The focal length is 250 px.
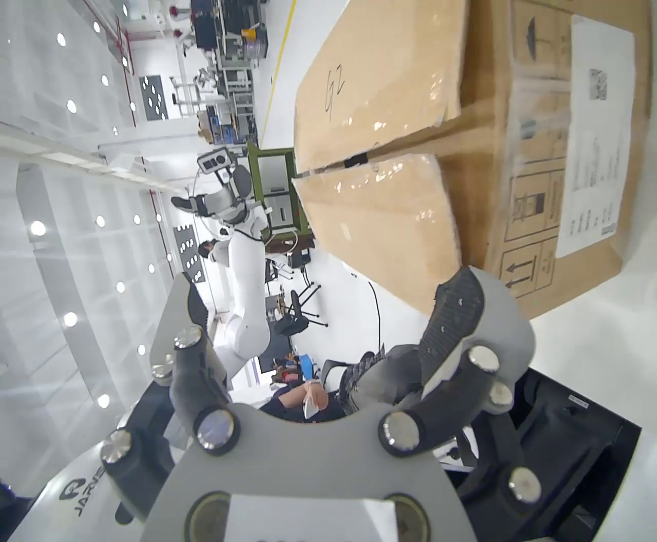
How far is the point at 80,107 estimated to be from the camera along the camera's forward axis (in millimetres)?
4143

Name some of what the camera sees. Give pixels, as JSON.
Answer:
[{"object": "box", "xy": [380, 205]}]

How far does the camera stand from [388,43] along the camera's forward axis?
138 mm

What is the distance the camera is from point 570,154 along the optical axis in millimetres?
117

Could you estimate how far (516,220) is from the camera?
0.12 meters

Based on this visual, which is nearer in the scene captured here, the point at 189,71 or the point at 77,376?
the point at 77,376

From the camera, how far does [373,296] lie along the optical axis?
199.8 centimetres

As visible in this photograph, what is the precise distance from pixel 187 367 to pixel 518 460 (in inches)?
3.87

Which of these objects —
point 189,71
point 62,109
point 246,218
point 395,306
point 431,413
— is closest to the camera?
point 431,413

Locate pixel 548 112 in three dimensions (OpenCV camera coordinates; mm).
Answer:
(109, -72, 106)

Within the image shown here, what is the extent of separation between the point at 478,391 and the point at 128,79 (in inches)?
314.19

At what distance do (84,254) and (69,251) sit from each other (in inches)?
11.40

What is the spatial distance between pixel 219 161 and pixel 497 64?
1.651 ft

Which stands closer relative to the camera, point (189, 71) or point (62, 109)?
point (62, 109)

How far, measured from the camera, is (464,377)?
6.6 centimetres

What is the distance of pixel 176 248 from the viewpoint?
6582 millimetres

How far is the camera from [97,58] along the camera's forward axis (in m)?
4.43

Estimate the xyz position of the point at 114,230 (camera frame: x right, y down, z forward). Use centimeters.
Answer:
(-442.0, -69.4, 503.8)
